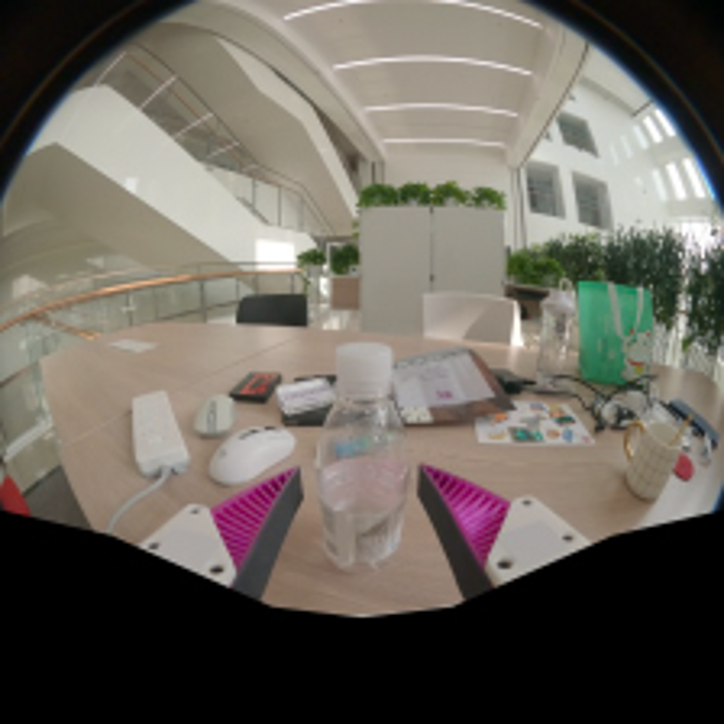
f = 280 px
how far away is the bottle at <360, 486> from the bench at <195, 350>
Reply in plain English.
About 34.3 inches.
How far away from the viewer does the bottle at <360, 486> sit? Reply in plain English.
It's about 5.5 inches away.
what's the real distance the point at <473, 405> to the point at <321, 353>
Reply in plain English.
That's roughly 18.1 inches.
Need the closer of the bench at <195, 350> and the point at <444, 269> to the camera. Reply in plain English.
The bench at <195, 350> is in front.
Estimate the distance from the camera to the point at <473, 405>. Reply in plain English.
Approximately 16.6 inches.
